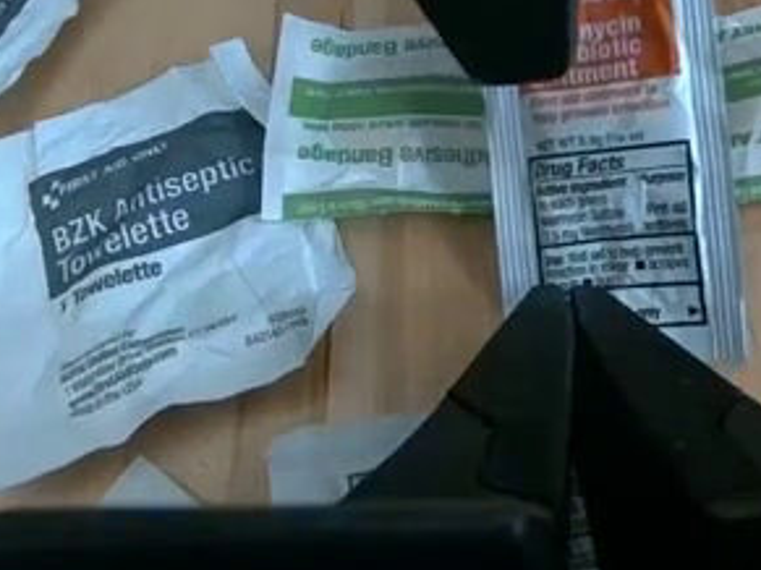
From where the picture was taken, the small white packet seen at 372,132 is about 12.2 cm away.
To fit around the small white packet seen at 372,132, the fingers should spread 3.1 cm.
